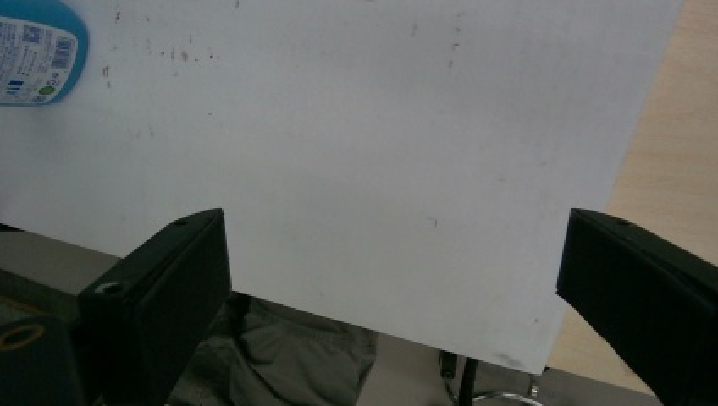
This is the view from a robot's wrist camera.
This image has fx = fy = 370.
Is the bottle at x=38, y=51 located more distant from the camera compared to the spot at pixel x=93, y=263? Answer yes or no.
No
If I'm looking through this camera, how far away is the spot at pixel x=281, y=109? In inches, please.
10.6 in
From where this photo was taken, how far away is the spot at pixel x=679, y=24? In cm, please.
21.8 cm
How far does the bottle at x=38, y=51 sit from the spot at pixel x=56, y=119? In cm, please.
7.5 cm
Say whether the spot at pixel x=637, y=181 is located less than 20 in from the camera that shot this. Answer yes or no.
Yes
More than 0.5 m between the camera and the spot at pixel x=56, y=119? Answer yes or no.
No
